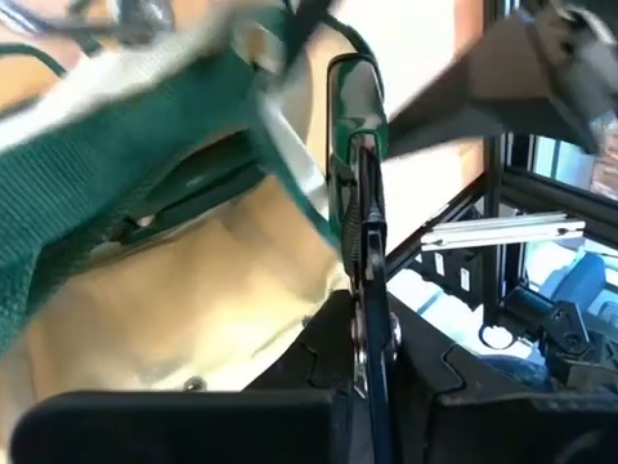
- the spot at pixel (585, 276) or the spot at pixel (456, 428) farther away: The spot at pixel (585, 276).
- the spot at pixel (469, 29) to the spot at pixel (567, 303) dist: 16.0 inches.
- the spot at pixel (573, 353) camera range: 20.2 inches.
